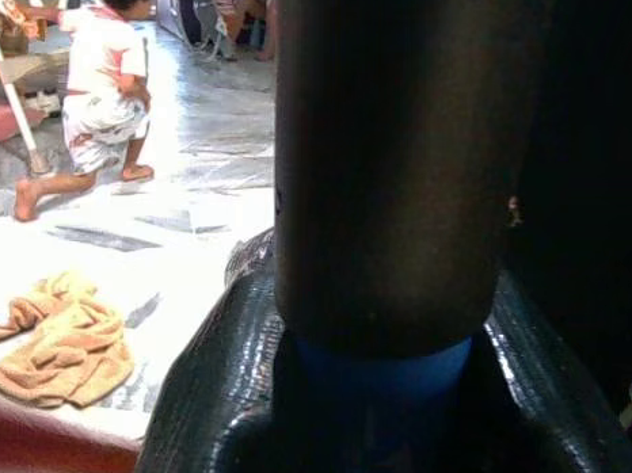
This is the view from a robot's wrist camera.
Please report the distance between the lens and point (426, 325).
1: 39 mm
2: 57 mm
2: 57 mm

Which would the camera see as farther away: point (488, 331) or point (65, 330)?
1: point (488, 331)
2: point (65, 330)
2: point (65, 330)

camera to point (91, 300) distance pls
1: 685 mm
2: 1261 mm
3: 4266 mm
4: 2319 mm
2: 1261 mm

